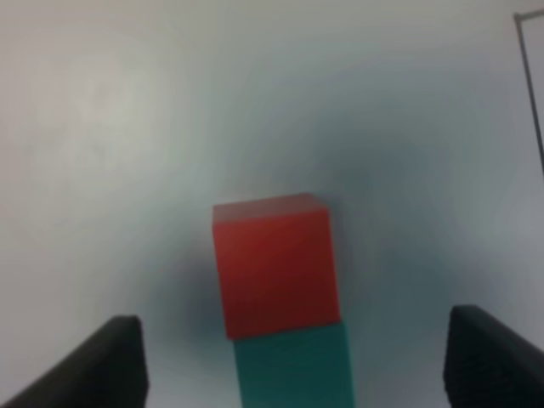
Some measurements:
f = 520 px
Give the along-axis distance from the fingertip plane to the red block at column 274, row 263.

61 millimeters

